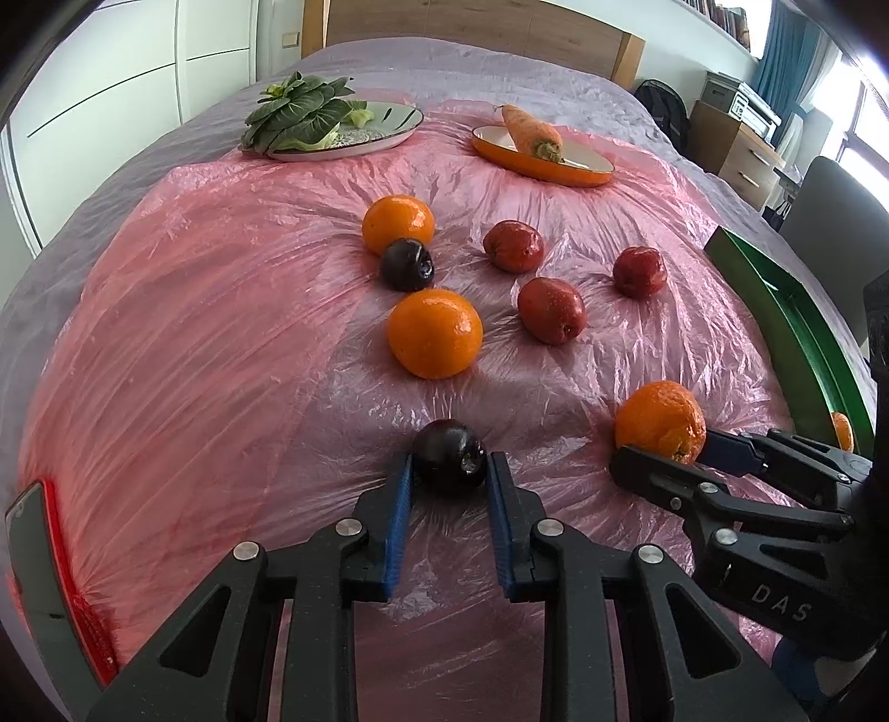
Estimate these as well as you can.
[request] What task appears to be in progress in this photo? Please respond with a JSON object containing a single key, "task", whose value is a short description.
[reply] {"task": "picking up fruit with grippers"}
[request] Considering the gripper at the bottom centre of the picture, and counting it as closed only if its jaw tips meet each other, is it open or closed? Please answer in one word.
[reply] Open
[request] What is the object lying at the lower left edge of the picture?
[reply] A mobile phone
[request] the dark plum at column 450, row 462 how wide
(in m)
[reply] 0.024m.
